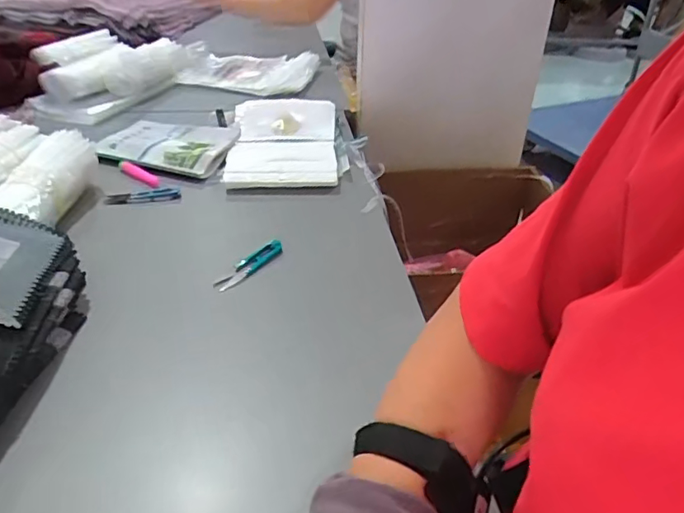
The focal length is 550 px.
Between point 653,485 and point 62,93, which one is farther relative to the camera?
point 62,93

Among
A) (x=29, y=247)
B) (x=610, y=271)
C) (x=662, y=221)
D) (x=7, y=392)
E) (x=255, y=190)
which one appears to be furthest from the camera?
(x=255, y=190)

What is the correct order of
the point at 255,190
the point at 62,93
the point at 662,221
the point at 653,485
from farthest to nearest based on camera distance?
1. the point at 62,93
2. the point at 255,190
3. the point at 662,221
4. the point at 653,485

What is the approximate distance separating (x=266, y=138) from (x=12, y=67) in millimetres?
464

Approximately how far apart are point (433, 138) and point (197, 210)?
23.53 inches

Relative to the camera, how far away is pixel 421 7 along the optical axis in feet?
3.270

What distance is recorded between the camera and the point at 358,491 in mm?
319

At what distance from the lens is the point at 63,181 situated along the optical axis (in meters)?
0.714

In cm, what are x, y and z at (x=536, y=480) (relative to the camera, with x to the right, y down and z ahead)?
(9.8, 11.3, 27.9)

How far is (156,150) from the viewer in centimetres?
87.6

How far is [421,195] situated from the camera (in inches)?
44.23

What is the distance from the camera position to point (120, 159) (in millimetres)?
836

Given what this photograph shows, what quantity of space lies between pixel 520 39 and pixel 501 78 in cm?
8.0

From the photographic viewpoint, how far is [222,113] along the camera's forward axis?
3.249 feet

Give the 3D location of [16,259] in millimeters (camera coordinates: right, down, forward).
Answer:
(-319, 3, 541)

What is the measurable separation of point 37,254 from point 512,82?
0.931 meters

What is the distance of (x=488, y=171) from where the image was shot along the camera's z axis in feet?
3.770

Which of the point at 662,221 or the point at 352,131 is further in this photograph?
the point at 352,131

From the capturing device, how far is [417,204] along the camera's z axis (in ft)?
3.745

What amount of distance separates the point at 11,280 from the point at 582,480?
1.650 feet

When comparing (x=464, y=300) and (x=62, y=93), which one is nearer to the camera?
(x=464, y=300)

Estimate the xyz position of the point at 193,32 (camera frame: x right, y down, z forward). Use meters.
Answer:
(-0.390, -0.588, 1.448)

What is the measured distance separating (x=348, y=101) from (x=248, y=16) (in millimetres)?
322
